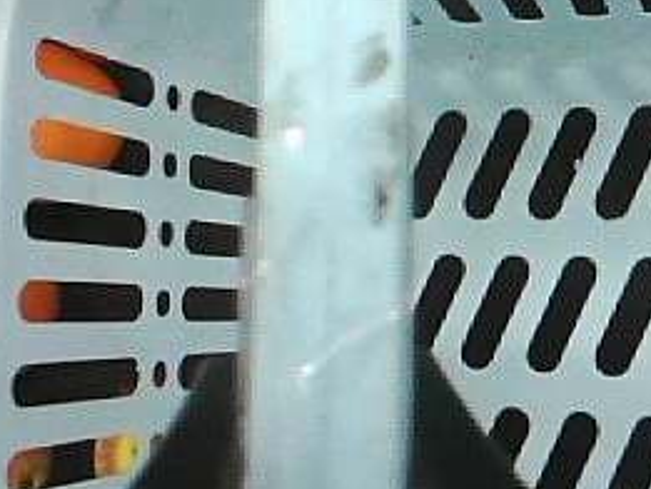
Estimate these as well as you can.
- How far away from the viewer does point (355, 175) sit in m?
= 0.10
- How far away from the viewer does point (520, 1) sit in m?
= 0.33
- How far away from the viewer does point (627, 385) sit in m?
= 0.33
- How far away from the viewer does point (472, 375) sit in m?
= 0.34
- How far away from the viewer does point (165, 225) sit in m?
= 0.31
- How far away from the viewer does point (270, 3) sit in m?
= 0.10
